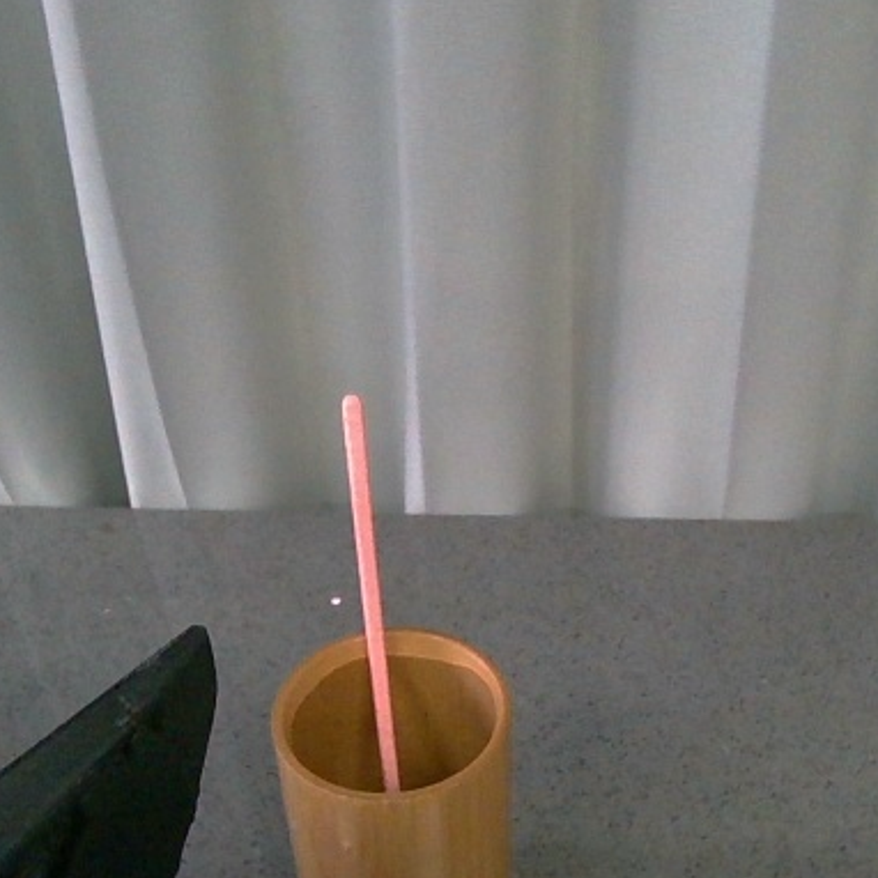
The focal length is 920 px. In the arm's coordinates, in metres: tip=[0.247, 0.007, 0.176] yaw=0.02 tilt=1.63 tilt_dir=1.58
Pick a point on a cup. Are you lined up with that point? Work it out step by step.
Cup: pixel (403, 872)
Spot straight below the gripper: below the picture
Offset right in the picture ≈ -0.045 m
Offset up in the picture ≈ 0.122 m
Picture right, in the arm's axes = (cos(yaw), sin(yaw)) = (cos(0.02), sin(0.02)) = (1.000, 0.020)
Picture up, in the arm's axes = (-sin(yaw), cos(yaw)) = (-0.020, 1.000)
Move = offset right * picture right + offset up * picture up = -0.045 * (1.000, 0.020) + 0.122 * (-0.020, 1.000) = (-0.047, 0.121) m
Target = tip + move = (0.247, 0.007) + (-0.047, 0.121) = (0.200, 0.128) m
Length of the move = sqrt((-0.047)^2 + 0.121^2) = 0.130 m
Lined up (within 0.02 m)? 0.130 >= 0.02, so no
